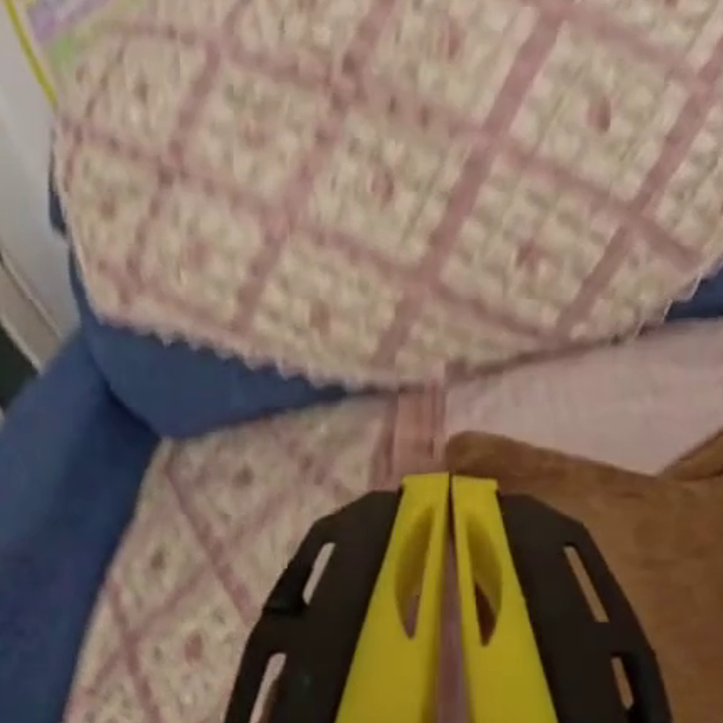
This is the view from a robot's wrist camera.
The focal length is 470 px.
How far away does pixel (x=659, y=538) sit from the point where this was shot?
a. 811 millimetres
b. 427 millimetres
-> b
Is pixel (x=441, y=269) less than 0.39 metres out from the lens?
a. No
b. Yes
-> a
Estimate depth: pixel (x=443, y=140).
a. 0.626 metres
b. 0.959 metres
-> a
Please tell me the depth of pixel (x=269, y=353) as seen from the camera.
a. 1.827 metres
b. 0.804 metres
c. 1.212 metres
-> b
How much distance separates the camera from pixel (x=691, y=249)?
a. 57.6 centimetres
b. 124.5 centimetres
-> a
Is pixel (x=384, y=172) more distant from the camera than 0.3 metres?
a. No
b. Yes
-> b
